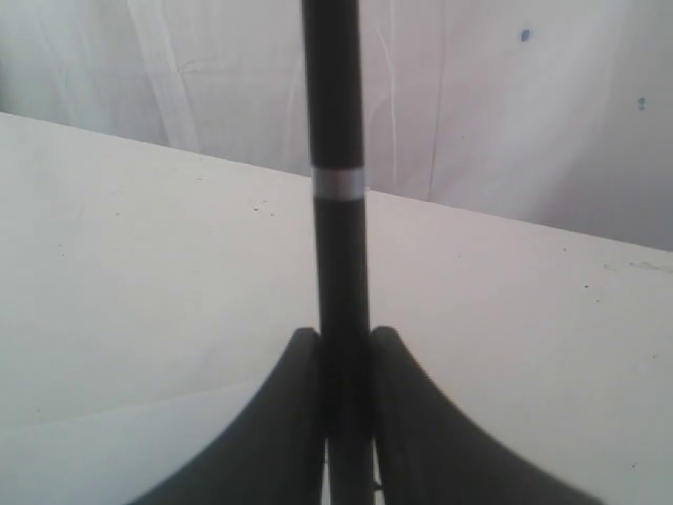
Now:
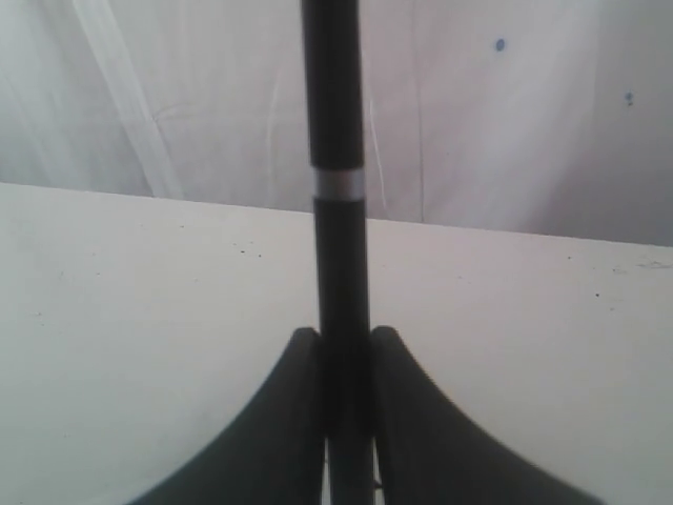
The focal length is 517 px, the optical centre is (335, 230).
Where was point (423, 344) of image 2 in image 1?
[417, 314]
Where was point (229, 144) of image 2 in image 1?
[250, 104]
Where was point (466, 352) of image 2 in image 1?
[457, 326]
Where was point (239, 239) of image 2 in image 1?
[253, 198]
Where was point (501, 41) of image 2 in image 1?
[526, 32]
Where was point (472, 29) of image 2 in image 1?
[501, 17]
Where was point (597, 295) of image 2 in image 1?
[586, 286]
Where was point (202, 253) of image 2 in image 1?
[217, 207]
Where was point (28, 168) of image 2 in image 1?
[50, 106]
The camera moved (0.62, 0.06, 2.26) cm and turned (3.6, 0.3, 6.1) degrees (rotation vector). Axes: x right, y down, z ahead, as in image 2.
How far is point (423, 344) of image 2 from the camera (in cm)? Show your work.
Match in image 1: (417, 314)
Lens distortion: small
With the camera's turn undone = (417, 314) rotated by (-3.6, -0.3, -6.1) degrees = (425, 338)
Disparity in y = 338 − 344 = -6 px, too small to triangulate
Depth ≈ 37.8 cm
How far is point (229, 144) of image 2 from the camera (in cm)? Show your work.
Match in image 1: (250, 104)
Lens distortion: small
With the camera's turn undone = (250, 104) rotated by (-3.6, -0.3, -6.1) degrees = (237, 147)
Disparity in x = 237 − 229 = 8 px, too small to triangulate
Depth ≈ 68.3 cm
